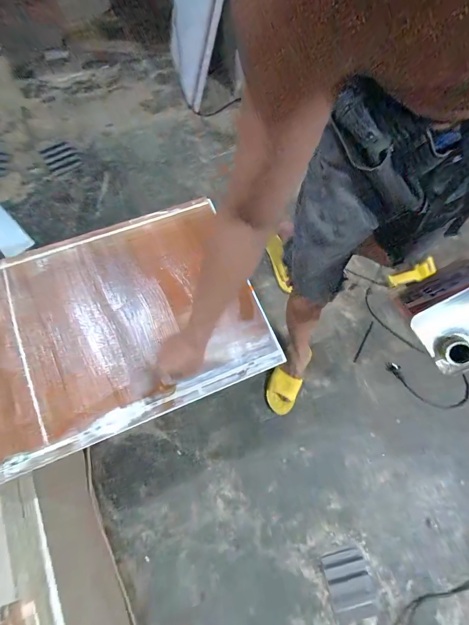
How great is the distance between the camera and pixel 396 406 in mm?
1158

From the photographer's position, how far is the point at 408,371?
1.188 meters

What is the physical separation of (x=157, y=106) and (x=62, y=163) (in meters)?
0.739

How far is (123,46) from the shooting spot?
1.779 metres

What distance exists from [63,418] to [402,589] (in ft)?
3.782

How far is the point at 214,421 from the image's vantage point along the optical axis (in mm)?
1068

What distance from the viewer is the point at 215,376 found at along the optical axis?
699 millimetres

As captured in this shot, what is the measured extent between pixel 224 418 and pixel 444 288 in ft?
2.649

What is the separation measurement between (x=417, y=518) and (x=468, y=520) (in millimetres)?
174

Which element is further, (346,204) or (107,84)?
(107,84)

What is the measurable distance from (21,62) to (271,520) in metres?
2.487

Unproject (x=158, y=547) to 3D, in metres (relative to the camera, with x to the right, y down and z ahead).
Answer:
(-0.240, 0.744, 0.949)

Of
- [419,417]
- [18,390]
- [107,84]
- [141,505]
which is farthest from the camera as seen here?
[107,84]

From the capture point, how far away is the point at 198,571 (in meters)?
0.947

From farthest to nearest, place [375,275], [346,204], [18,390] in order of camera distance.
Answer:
[375,275], [18,390], [346,204]

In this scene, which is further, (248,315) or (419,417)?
(419,417)

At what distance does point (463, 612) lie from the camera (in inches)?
36.83

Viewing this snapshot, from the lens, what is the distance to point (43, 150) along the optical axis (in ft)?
4.665

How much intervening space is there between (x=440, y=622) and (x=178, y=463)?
0.945 meters

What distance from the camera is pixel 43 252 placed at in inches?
30.98

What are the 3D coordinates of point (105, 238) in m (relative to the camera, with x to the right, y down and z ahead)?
(-0.348, -0.199, 0.806)

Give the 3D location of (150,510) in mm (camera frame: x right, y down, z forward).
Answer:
(-270, 638, 967)
